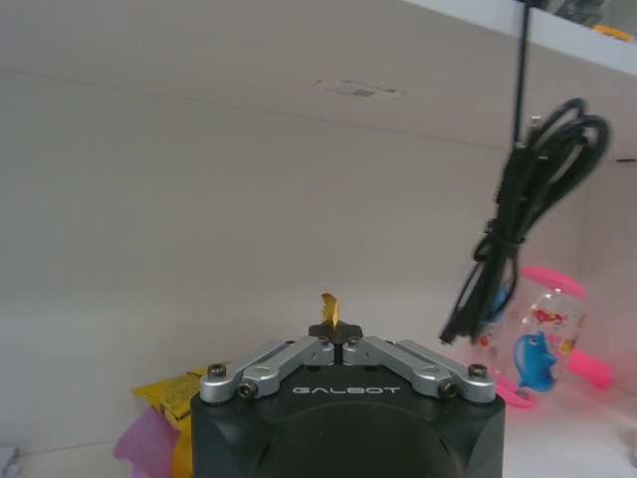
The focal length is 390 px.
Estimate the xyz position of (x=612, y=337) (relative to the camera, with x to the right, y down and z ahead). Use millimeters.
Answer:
(476, 152, 613)

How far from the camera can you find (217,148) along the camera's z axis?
0.412 metres

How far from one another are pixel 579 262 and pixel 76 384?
74.3cm

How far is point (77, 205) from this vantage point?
36.8 centimetres

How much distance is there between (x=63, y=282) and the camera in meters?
0.371

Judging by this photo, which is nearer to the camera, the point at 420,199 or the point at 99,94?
the point at 99,94

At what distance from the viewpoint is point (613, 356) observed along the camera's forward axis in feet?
1.998

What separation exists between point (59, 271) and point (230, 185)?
0.185 metres

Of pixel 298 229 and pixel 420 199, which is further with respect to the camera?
pixel 420 199

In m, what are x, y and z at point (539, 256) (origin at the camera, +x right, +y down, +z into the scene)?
(0.361, 0.024, 0.616)

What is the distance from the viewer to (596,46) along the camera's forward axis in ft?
0.812

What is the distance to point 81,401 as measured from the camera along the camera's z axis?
1.269ft

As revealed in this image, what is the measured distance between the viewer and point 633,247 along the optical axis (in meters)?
0.580

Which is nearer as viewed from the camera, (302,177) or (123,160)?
(123,160)

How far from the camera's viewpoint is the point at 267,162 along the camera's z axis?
0.435 metres

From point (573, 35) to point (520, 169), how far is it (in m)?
0.131

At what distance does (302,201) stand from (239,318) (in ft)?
0.501
